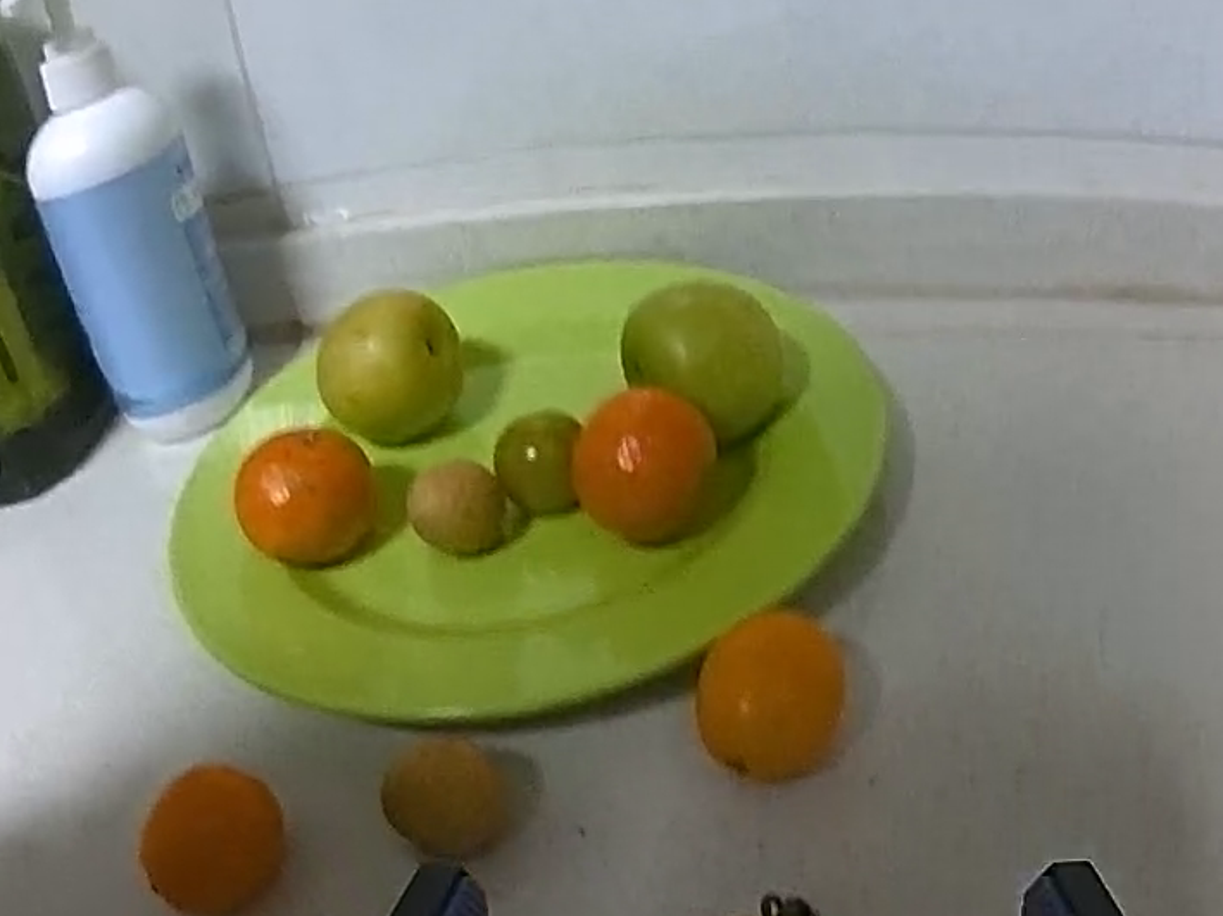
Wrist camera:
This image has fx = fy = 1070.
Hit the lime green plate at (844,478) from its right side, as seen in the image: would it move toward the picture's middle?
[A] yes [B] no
[A]
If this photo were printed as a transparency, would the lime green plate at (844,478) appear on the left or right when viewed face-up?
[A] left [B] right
[B]
